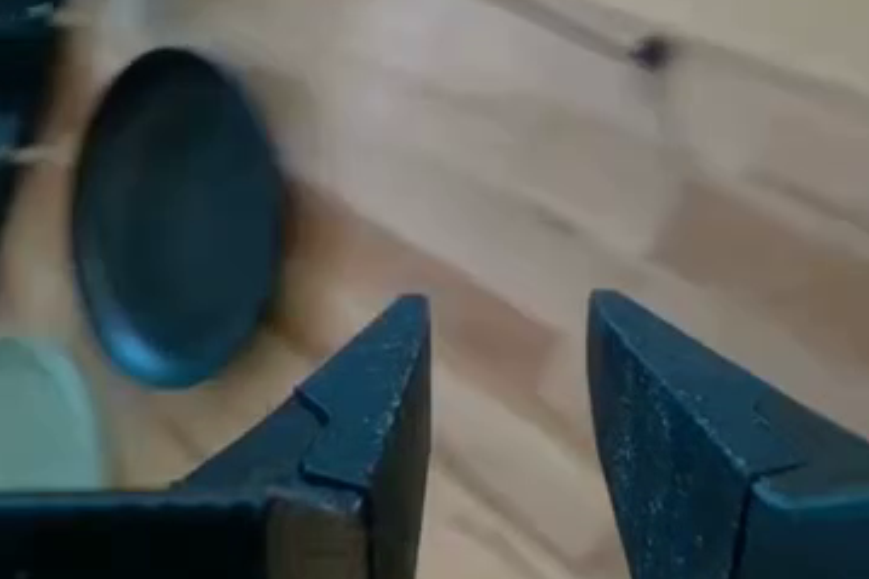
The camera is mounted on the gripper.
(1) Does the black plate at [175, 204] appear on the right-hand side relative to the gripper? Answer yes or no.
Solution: No
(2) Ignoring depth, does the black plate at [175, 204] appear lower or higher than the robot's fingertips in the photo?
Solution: Higher
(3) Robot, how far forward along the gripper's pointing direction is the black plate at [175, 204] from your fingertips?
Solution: 0.351 m
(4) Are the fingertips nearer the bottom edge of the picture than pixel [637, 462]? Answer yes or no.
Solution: No
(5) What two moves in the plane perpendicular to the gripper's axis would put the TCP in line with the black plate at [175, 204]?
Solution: 0.171 m left, then 0.121 m down
